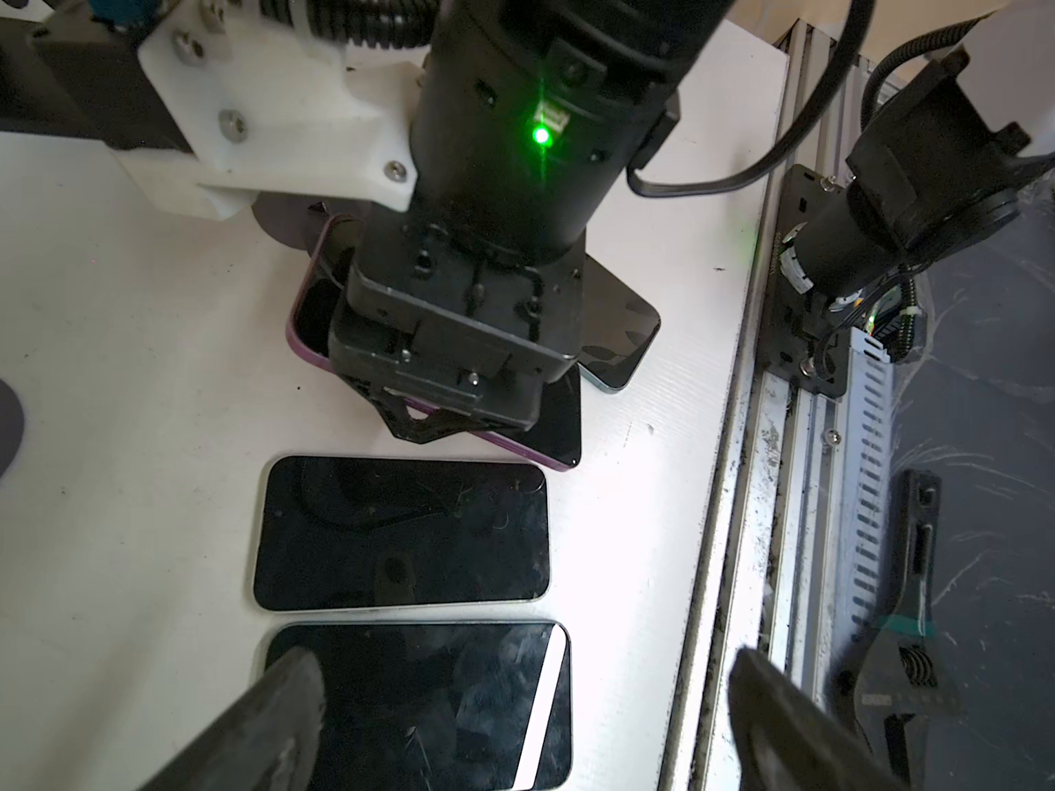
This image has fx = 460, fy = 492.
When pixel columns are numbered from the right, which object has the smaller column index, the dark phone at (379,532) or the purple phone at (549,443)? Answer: the purple phone
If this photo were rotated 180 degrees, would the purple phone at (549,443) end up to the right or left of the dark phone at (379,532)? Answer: left
